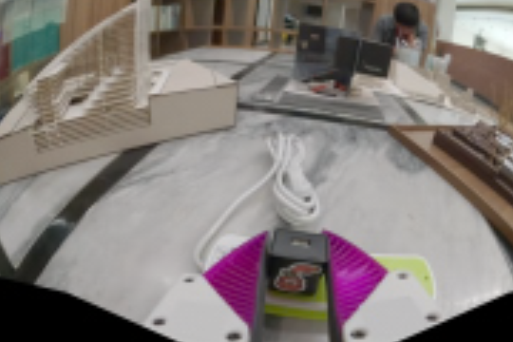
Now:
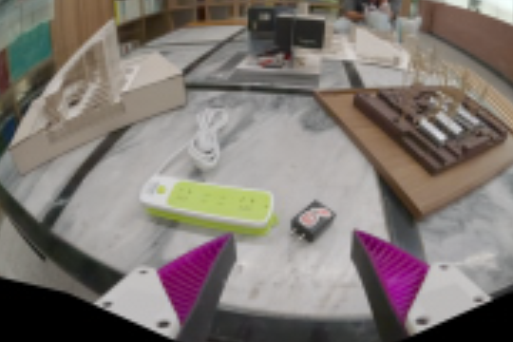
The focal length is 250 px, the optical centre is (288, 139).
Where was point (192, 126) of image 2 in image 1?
[255, 156]
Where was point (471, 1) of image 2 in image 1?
[477, 41]
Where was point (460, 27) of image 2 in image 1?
[469, 67]
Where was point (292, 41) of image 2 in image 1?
[355, 65]
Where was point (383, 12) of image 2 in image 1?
[414, 49]
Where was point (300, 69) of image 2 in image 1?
[358, 100]
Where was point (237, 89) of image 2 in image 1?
[297, 115]
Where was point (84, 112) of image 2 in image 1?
[90, 114]
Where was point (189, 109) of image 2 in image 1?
[241, 132]
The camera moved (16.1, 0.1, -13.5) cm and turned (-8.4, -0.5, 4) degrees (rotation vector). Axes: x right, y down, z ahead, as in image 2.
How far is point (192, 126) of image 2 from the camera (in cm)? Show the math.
Same point in image 1: (255, 156)
Lens distortion: too large to triangulate
Depth ≈ 53.1 cm
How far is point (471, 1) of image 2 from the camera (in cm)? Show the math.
Same point in image 1: (477, 41)
Lens distortion: too large to triangulate
Depth ≈ 466.8 cm
